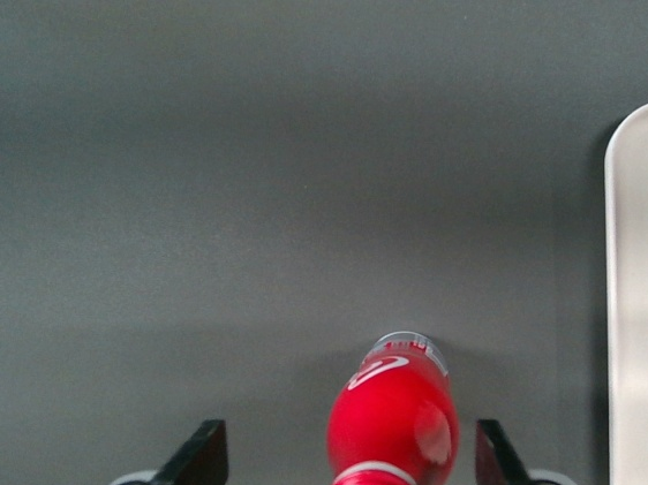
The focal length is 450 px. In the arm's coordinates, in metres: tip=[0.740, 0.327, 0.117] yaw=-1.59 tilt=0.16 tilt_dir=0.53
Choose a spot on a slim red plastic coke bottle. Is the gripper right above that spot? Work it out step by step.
Slim red plastic coke bottle: pixel (394, 429)
Where the gripper would land: (346, 429)
Gap right in the picture ~ 0.017 m
Gap up in the picture ~ 0.003 m
Picture right, in the arm's axes = (cos(yaw), sin(yaw)) = (cos(-1.59), sin(-1.59)) = (-0.019, -1.000)
Picture up, in the arm's axes = (-sin(yaw), cos(yaw)) = (1.000, -0.019)
Move = gap right * picture right + gap up * picture up = 0.017 * (-0.019, -1.000) + 0.003 * (1.000, -0.019) = (0.003, -0.017) m
Goal = tip + move = (0.740, 0.327) + (0.003, -0.017) = (0.743, 0.310) m
Length of the move = sqrt(0.003**2 + (-0.017)**2) = 0.017 m
Lined up (within 0.02 m)? 0.017 < 0.02, so yes
